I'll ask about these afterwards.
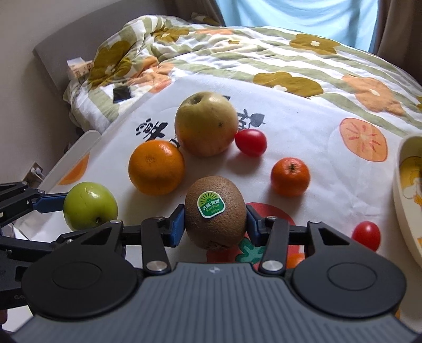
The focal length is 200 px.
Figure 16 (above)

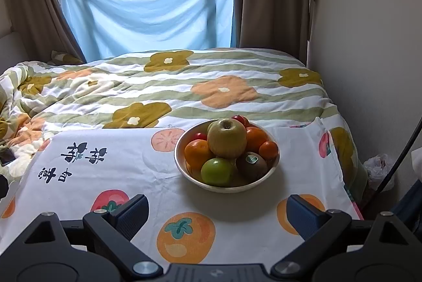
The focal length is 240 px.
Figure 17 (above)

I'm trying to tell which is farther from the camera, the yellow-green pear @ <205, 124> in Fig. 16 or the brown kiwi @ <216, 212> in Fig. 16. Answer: The yellow-green pear, it's more distant.
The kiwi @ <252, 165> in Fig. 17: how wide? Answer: Maybe 1.9 in.
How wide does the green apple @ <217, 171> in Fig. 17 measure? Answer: Approximately 2.2 in.
